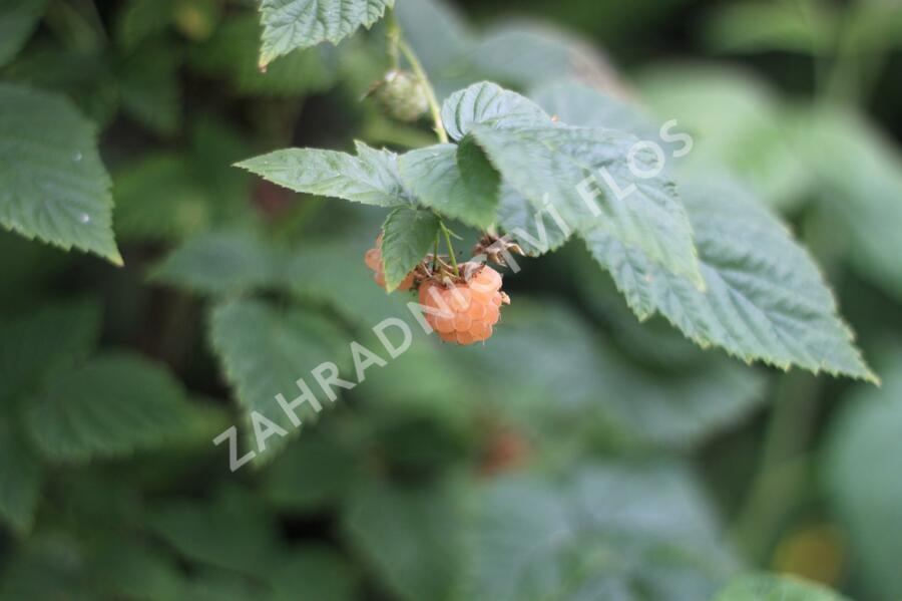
will need to grip the unripe green berry, how wide is it
I need it in meters. Answer in JSON.
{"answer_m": 0.012}

Measure the width of the raspberry @ [465, 306] from the image. I need it in meters. Answer in JSON.
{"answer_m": 0.019}

Depth of the unripe green berry from the viewer (meters)? Answer in JSON.
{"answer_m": 0.349}

What is the distance between the camera and the raspberry @ [465, 306] (meters)? Answer in JSON.
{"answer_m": 0.308}

